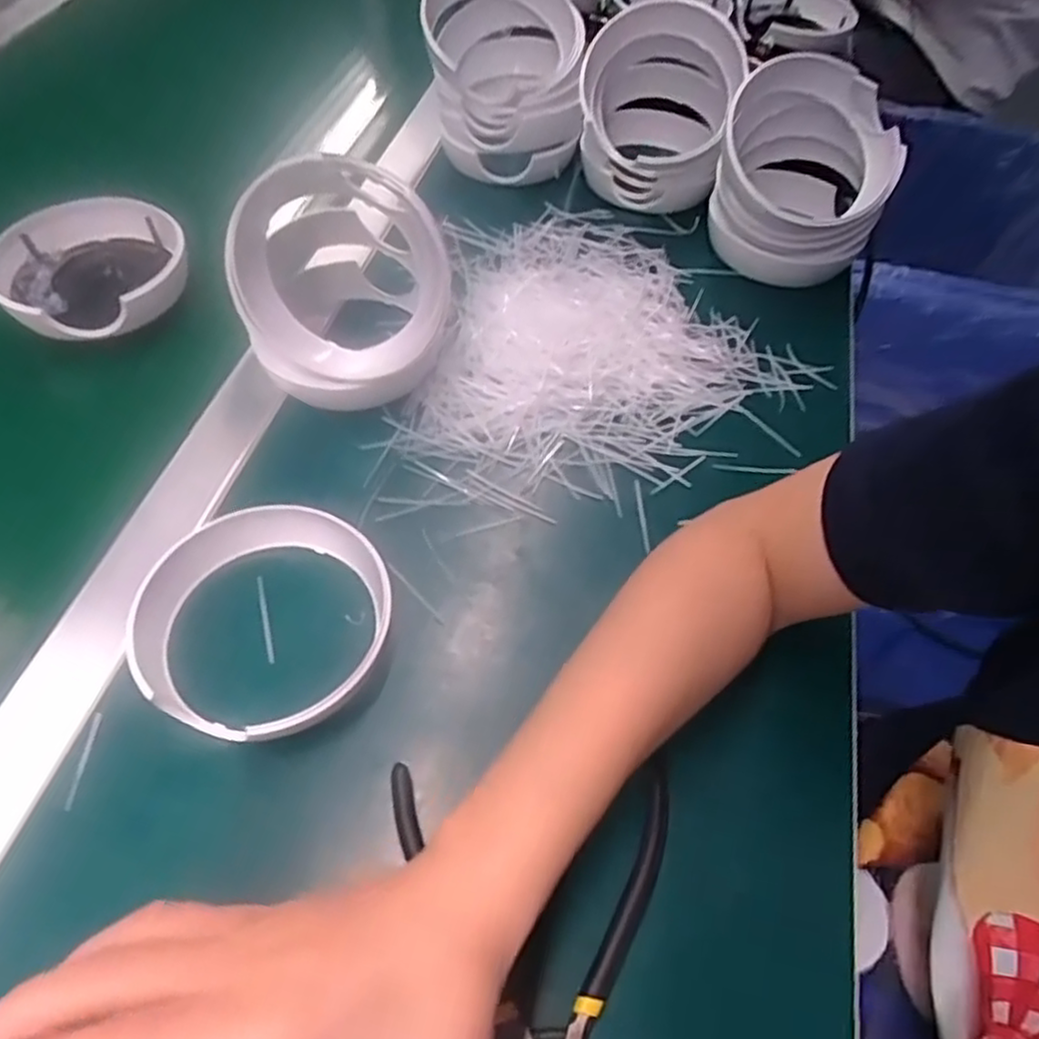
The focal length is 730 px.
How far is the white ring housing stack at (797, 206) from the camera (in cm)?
53.0
